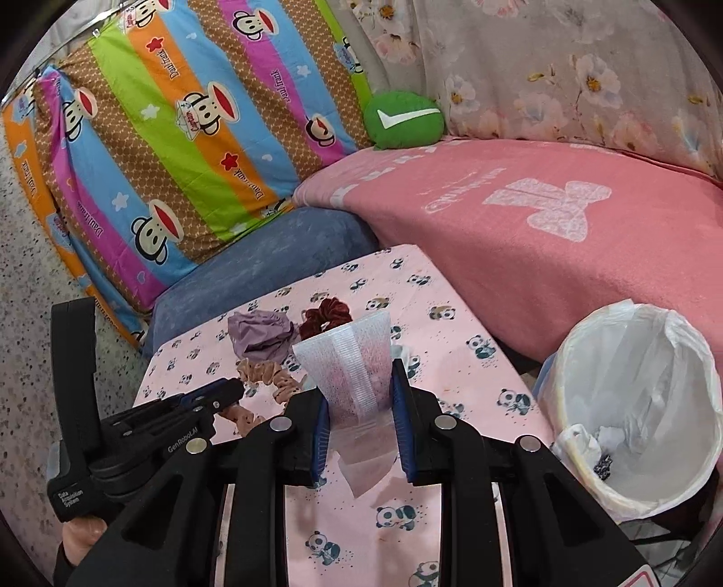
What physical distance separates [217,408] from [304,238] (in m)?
0.659

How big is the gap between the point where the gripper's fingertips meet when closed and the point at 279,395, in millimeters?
119

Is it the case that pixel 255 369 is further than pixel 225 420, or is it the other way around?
pixel 225 420

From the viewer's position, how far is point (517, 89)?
632mm

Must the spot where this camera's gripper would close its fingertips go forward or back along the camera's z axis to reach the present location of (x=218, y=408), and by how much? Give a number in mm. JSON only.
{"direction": "forward", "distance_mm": 38}

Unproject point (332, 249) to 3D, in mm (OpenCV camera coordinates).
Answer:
(-85, -153, 764)

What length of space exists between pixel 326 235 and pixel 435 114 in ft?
2.569

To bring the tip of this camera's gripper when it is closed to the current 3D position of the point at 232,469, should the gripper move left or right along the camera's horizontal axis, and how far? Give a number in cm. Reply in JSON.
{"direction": "left", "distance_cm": 3.8}

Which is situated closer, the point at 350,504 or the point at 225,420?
the point at 350,504

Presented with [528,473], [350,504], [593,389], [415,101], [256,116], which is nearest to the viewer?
[528,473]

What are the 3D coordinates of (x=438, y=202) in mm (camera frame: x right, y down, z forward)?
(151, -203, 519)

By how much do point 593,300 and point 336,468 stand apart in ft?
1.240

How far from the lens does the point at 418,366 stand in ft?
1.007

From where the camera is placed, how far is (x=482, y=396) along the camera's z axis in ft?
0.819

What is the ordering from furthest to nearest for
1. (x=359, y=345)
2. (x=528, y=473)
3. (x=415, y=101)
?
(x=415, y=101)
(x=359, y=345)
(x=528, y=473)

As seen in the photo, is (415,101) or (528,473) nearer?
(528,473)

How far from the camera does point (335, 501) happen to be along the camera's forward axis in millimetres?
213

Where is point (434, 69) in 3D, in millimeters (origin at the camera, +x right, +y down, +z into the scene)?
(287, -945, 804)

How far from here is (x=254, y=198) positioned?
927 millimetres

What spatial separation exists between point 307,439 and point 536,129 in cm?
110.1

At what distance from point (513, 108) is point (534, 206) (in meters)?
0.656

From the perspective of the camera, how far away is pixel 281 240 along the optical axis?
2.667ft

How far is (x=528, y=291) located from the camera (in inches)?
15.18

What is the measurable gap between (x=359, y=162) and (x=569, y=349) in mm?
999

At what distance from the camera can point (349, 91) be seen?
0.957 meters

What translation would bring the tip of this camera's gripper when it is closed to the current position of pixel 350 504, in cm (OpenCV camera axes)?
(-1.3, 14.5, 7.8)

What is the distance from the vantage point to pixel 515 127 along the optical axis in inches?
30.26
